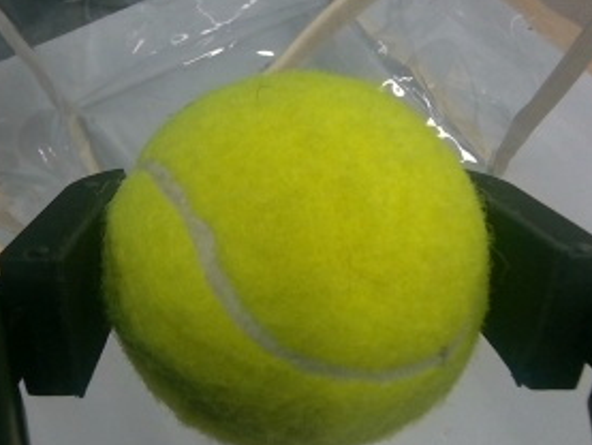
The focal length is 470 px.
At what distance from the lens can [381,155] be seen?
75 millimetres

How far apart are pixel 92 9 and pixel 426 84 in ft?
0.94

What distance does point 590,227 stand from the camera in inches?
12.36

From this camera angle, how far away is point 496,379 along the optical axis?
276 mm

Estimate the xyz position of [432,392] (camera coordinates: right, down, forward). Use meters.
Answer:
(0.022, 0.027, 0.077)

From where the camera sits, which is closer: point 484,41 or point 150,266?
point 150,266

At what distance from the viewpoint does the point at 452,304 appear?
74 mm

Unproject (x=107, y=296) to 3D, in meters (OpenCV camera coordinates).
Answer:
(-0.034, 0.013, 0.081)

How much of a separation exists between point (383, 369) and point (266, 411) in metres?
0.02

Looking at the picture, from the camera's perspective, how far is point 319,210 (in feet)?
0.22

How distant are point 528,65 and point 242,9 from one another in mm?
232

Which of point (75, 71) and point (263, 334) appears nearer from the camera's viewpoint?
point (263, 334)

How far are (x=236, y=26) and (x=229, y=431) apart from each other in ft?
1.21

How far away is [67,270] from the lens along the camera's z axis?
0.223 ft

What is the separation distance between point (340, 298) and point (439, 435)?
0.23 metres

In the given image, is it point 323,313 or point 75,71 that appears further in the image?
point 75,71

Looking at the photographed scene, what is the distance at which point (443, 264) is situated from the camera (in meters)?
0.07

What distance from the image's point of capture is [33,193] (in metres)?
0.32

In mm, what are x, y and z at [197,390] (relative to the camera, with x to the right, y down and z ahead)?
(-15, 25, 70)

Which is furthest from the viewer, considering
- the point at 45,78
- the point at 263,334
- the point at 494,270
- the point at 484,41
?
the point at 484,41

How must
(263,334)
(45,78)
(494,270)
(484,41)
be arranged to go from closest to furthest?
(263,334)
(494,270)
(45,78)
(484,41)

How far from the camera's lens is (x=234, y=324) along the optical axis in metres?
0.07

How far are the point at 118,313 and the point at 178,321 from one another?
0.02 m
